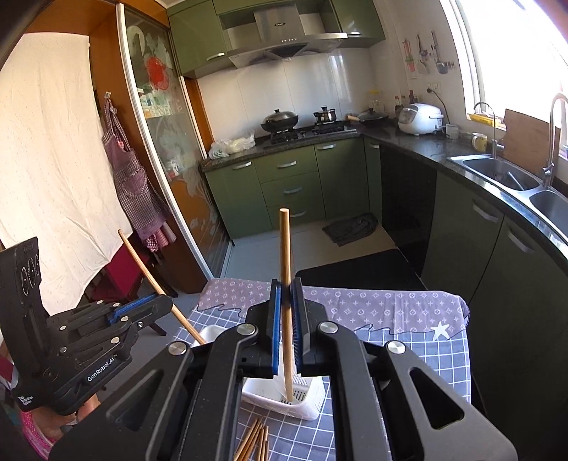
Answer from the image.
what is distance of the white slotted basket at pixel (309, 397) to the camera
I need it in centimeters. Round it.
~15cm

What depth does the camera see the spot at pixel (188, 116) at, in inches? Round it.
~58in

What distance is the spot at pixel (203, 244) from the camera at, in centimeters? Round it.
~144cm

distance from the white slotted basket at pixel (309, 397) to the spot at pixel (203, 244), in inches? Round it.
~56in

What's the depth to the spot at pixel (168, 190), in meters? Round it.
~1.07m

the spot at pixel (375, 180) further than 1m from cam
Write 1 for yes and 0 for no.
1

